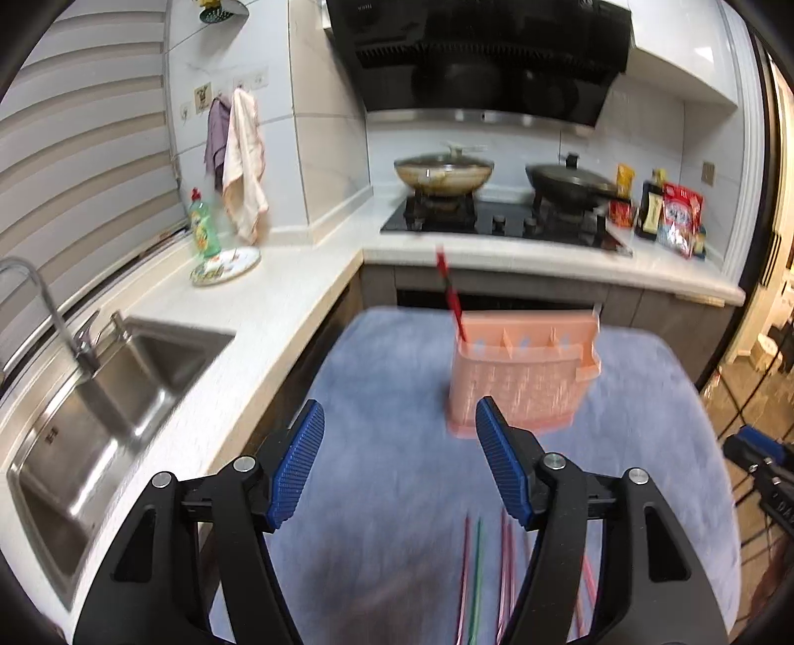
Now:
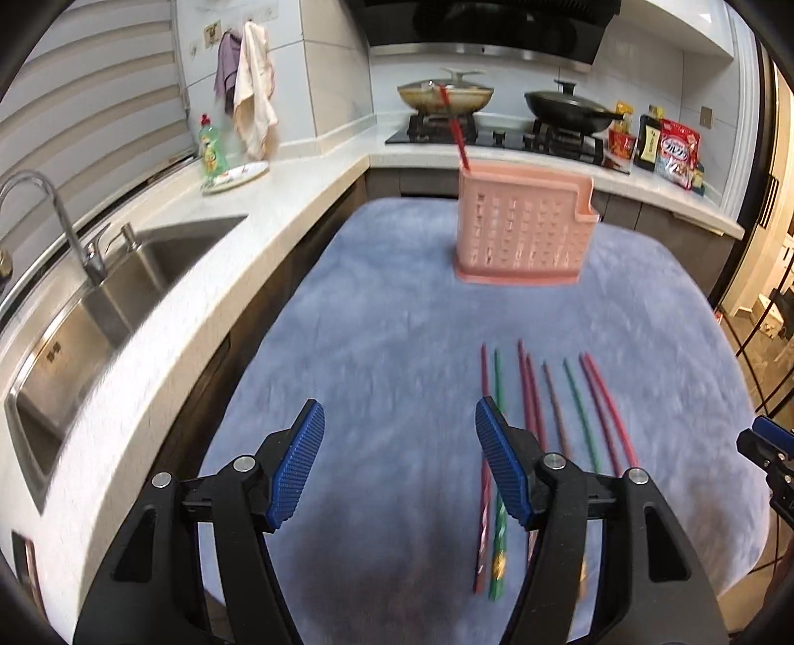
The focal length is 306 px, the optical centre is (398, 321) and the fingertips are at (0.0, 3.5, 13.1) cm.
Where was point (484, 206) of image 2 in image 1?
[479, 373]
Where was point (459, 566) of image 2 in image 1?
out of view
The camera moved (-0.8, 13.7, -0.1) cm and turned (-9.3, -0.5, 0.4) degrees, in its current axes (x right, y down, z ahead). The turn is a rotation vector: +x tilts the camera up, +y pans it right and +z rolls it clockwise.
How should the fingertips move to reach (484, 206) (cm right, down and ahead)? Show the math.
Same point in image 1: (479, 373)
Lens distortion: too large to triangulate
Estimated depth: about 31.9 cm
Right of the camera: about 9.8 cm
Down from the camera: about -13.1 cm
Offset = (right, down, depth) - fingertips = (9.8, -13.1, 31.9) - (0.0, 3.5, 13.1) = (9.8, -16.6, 18.8) cm
Between the fingers? no
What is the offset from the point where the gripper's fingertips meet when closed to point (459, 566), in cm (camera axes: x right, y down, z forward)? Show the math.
Same point in image 1: out of view, so can't triangulate
Estimated depth: about 16.8 cm
Right of the camera: about 4.5 cm
Down from the camera: about 18.0 cm
Offset = (right, down, depth) - fingertips = (4.5, 18.0, 16.8) - (0.0, 3.5, 13.1) = (4.5, 14.5, 3.7) cm
Between the fingers? no
